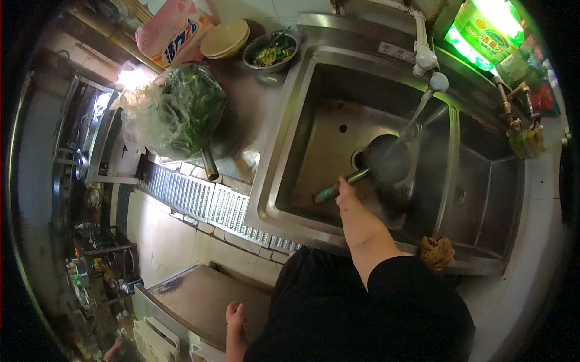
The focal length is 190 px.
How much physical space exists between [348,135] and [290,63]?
37.8cm

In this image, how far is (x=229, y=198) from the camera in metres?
1.381

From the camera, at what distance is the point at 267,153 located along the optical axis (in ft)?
1.716

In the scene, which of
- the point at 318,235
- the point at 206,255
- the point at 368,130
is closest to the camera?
the point at 318,235

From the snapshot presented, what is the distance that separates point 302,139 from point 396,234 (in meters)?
0.549

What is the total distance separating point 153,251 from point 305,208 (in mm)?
1717

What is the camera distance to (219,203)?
1.380 meters

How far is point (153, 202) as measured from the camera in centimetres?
148.4

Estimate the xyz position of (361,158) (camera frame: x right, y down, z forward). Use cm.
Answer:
(29.0, -9.5, 71.5)

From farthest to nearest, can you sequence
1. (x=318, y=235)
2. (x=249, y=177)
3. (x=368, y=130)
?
(x=368, y=130), (x=249, y=177), (x=318, y=235)

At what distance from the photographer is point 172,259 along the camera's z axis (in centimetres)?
132.5

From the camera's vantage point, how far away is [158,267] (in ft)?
4.532

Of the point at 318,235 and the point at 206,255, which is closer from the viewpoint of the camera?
the point at 318,235

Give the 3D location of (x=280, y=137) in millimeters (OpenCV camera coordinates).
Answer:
(-29, -126, 524)

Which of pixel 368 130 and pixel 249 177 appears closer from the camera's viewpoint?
pixel 249 177

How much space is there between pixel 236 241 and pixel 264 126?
1.028m

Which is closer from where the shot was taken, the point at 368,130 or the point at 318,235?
the point at 318,235

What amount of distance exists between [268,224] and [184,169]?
1250 millimetres

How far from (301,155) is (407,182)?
455 millimetres

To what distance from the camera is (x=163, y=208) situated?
1438mm

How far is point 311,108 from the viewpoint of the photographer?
0.740 m

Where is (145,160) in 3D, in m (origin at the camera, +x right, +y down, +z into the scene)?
(-1.466, -0.217, 1.460)

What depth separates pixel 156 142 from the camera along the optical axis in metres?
0.418
